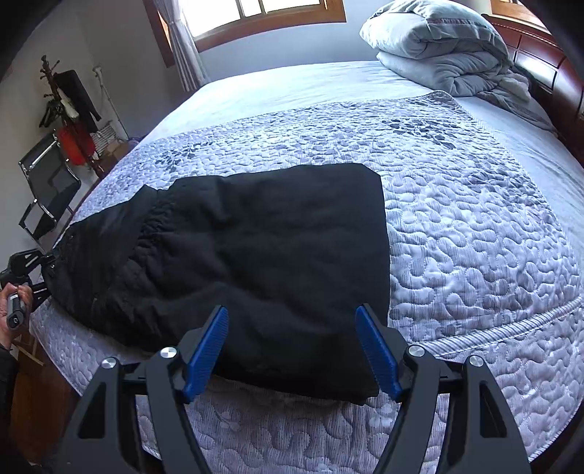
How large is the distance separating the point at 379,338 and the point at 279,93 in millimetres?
919

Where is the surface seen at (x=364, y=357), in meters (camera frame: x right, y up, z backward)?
(0.047, -0.070, -0.126)

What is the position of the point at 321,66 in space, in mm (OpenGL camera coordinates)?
(171, 1052, -967)

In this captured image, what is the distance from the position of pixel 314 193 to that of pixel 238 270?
3.79 inches

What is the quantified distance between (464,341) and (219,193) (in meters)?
0.29

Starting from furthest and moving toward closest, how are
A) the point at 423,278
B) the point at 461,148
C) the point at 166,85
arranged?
the point at 166,85 → the point at 461,148 → the point at 423,278

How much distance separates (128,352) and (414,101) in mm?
831

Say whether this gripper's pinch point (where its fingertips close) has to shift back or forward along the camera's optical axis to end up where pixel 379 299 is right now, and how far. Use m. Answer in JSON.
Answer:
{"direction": "forward", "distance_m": 0.022}

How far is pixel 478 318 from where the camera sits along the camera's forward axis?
0.15 m

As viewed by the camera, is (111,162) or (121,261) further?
(111,162)

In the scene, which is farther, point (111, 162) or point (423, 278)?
point (111, 162)

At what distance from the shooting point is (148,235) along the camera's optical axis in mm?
224

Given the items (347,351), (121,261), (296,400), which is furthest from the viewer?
(121,261)

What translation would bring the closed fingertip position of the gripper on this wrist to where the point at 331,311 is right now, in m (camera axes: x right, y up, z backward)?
(0.025, -0.006, -0.015)

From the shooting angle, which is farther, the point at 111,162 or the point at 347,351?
the point at 111,162

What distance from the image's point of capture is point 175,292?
0.18 m

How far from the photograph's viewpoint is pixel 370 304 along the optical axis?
0.15 meters

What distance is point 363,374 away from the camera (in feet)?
0.40

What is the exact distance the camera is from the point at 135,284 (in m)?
0.19

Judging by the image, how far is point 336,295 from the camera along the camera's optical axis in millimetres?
150

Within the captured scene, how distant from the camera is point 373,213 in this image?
7.32 inches

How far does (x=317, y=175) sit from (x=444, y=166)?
0.776 ft

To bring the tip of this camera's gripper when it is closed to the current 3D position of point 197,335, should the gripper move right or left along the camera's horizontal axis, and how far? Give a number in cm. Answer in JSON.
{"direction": "left", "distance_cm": 4.3}

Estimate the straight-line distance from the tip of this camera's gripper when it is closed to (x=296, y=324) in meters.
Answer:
0.02

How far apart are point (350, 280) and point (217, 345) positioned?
100 mm

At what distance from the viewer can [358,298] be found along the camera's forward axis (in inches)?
5.82

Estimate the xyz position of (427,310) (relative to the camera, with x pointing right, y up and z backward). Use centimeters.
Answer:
(12.8, -5.8, -17.6)
